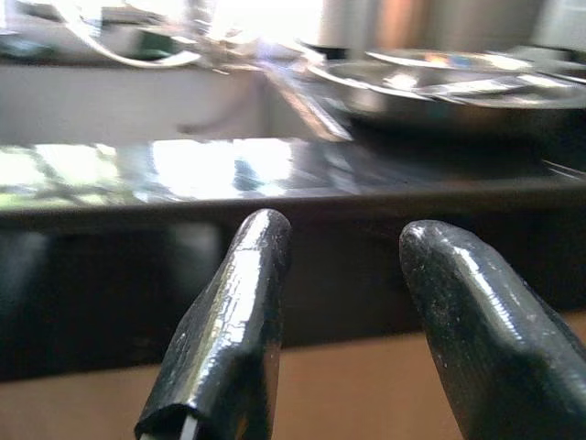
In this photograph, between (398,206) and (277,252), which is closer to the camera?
(277,252)

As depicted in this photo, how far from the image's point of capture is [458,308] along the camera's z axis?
0.223 ft

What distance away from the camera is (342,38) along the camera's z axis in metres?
0.526

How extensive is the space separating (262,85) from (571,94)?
0.417 m

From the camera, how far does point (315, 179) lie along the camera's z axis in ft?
0.598

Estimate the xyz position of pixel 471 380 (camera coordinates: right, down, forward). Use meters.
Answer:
(0.031, 0.029, 0.064)

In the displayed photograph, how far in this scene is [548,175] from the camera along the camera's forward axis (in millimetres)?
198

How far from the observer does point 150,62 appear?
21.75 inches

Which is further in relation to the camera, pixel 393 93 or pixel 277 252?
pixel 393 93

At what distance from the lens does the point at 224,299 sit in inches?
2.47

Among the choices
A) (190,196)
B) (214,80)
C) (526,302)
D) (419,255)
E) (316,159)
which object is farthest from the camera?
(214,80)

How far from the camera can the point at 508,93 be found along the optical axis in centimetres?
26.1

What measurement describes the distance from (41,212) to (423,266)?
0.502 feet

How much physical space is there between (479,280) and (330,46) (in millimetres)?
538

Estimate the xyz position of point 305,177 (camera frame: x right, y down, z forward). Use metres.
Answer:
(0.006, -0.019, 0.184)

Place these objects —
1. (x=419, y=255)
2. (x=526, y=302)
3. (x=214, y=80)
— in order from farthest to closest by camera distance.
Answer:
(x=214, y=80), (x=419, y=255), (x=526, y=302)

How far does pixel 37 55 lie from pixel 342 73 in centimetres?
48.4

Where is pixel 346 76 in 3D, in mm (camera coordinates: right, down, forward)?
(47, -123, 325)

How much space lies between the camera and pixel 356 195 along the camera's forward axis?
0.560 feet

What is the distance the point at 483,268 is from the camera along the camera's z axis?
67 millimetres

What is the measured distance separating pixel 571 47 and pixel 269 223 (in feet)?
2.062

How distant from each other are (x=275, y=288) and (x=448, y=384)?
4.0 centimetres
